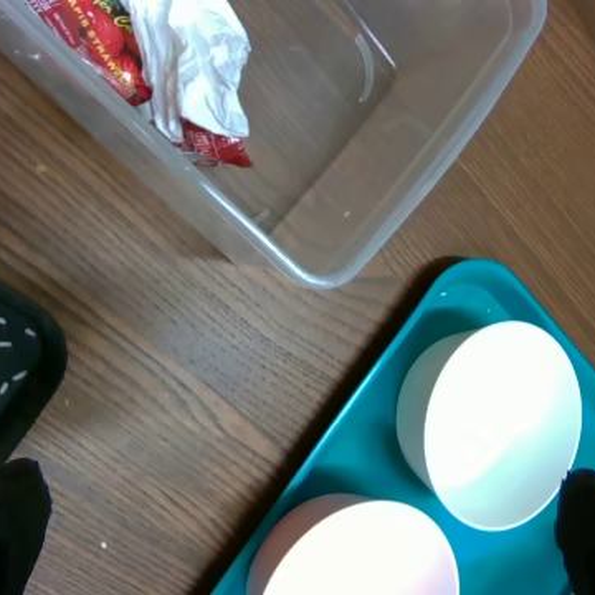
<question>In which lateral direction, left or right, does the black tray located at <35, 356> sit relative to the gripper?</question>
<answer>left</answer>
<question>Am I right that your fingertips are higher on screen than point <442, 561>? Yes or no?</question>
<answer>yes</answer>
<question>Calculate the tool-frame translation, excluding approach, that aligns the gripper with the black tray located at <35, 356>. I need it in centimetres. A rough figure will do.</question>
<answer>12 left, 6 down</answer>
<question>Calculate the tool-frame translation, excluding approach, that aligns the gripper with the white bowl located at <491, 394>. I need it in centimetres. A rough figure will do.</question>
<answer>12 right, 13 down</answer>
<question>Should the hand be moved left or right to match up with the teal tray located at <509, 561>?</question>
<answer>right</answer>
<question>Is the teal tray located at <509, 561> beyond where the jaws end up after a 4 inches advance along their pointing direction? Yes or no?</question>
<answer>yes</answer>
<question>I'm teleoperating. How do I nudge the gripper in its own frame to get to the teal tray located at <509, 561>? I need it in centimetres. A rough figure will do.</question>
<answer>14 right, 26 down, 19 forward</answer>
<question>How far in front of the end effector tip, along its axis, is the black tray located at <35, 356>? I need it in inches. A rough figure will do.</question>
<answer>5</answer>
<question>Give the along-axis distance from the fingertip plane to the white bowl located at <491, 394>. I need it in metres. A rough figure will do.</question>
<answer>0.21</answer>
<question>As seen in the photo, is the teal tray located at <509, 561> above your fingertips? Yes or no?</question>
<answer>no</answer>
